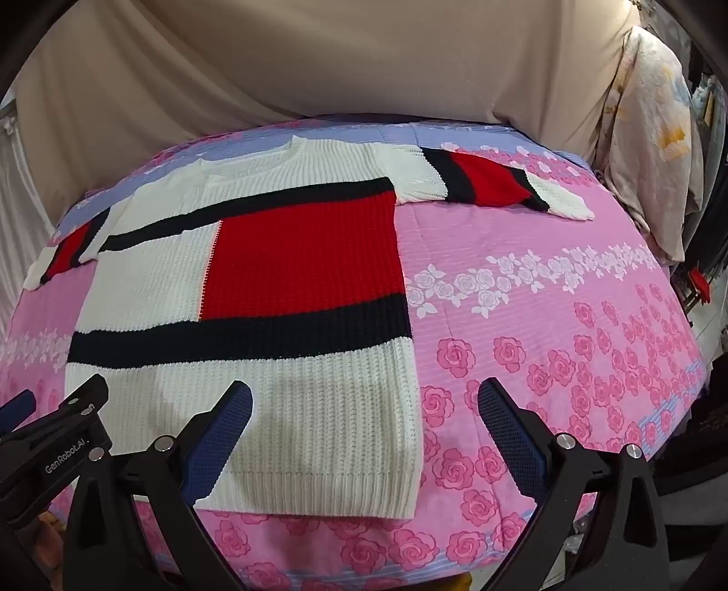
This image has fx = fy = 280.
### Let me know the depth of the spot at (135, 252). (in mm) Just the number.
307

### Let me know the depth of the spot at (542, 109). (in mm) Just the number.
441

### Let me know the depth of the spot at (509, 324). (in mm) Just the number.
256

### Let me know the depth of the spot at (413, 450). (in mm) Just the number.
184

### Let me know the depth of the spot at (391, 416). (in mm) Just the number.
203

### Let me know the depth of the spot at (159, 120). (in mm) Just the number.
438

